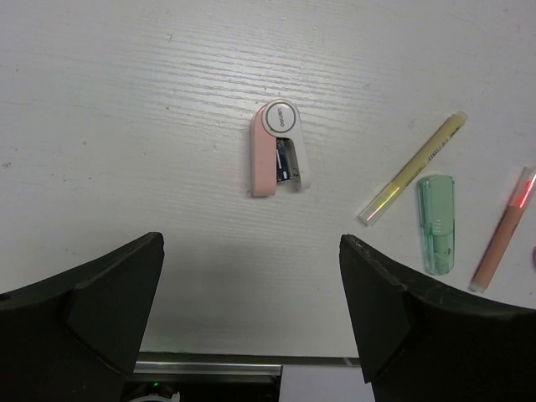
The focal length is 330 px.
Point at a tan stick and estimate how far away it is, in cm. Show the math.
Pixel: (412, 167)
Edges: (362, 223), (463, 112)
Size in pixels = √((463 − 362)² + (223 − 112)²) = 150 px
Real size ≈ 12.1 cm
Distance = focal length × real size / size in pixels = 330 × 12.1 / 150 = 26.6 cm
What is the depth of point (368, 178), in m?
0.265
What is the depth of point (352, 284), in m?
0.128
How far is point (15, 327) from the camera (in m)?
0.063
